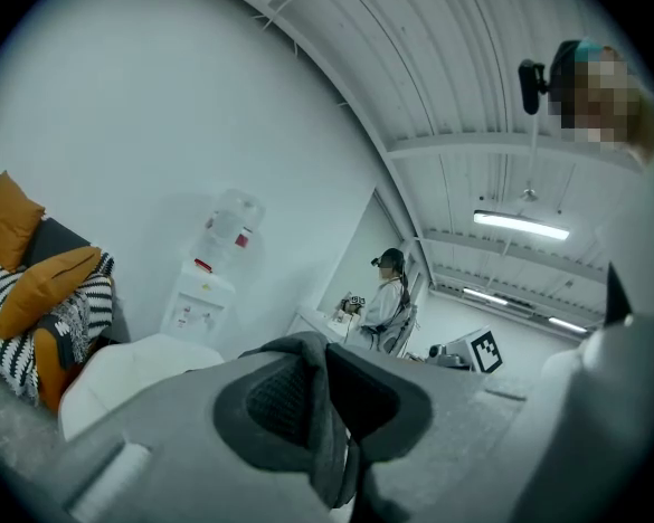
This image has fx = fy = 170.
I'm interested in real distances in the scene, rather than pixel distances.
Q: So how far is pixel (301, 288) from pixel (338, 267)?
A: about 0.65 meters
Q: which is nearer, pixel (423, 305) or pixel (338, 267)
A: pixel (338, 267)
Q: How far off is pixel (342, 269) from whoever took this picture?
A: about 2.10 meters
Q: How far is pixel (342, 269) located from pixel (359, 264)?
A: about 0.35 meters
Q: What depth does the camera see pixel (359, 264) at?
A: about 2.33 meters
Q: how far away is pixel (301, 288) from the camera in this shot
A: about 1.53 meters
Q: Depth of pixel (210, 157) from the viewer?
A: about 0.82 meters
